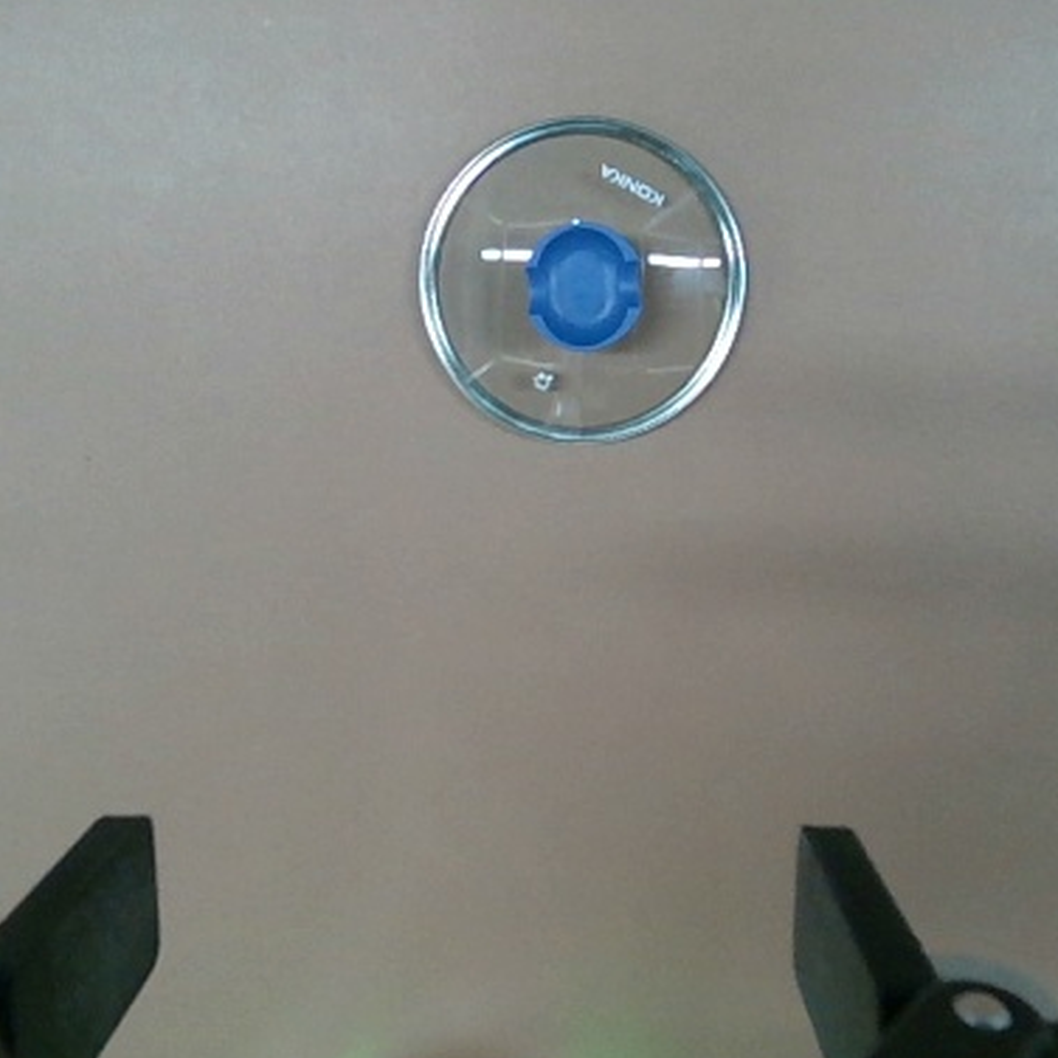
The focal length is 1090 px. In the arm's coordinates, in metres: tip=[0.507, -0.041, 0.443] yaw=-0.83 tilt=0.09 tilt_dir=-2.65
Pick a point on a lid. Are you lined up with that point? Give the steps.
Lid: at (586, 282)
Where the gripper would land: (545, 443)
Offset right in the image: about 0.023 m
Offset up in the image: about 0.087 m
Image right, in the arm's axes = (cos(yaw), sin(yaw)) = (cos(-0.83), sin(-0.83)) = (0.675, -0.738)
Image up, in the arm's axes = (-sin(yaw), cos(yaw)) = (0.738, 0.675)
Move = offset right * image right + offset up * image up = 0.023 * (0.675, -0.738) + 0.087 * (0.738, 0.675) = (0.080, 0.042) m
Target = tip + move = (0.507, -0.041) + (0.080, 0.042) = (0.587, 0.001) m
Distance to move = sqrt(0.080^2 + 0.042^2) = 0.090 m
Lined up (within 0.02 m)? 0.090 >= 0.02, so no
